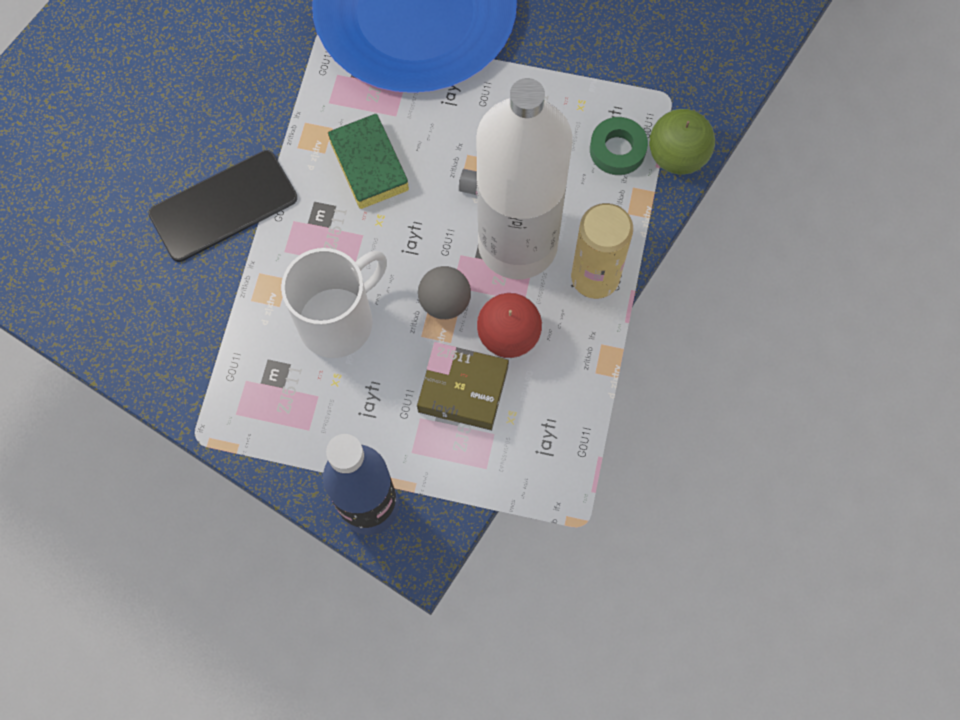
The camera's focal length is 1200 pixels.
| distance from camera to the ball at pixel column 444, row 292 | 124 centimetres. |
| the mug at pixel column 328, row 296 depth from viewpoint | 129 centimetres. |
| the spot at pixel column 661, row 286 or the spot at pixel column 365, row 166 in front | The spot at pixel column 365, row 166. |
